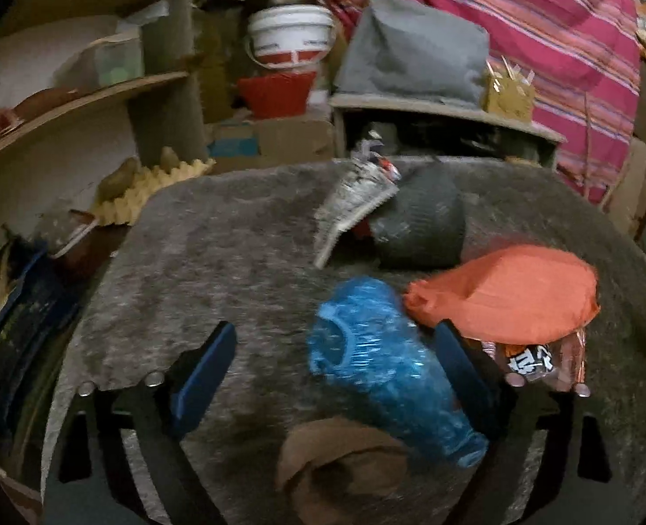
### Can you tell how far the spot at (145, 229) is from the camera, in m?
0.290 metres

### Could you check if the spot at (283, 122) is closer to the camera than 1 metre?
yes

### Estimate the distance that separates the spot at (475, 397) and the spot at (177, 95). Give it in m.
0.798 metres

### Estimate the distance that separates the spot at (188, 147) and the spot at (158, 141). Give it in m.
0.115 metres

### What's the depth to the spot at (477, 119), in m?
0.604 metres

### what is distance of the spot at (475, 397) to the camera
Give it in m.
0.069 metres

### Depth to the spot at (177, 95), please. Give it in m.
0.539 metres

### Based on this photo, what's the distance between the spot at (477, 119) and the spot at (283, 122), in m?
0.542 metres

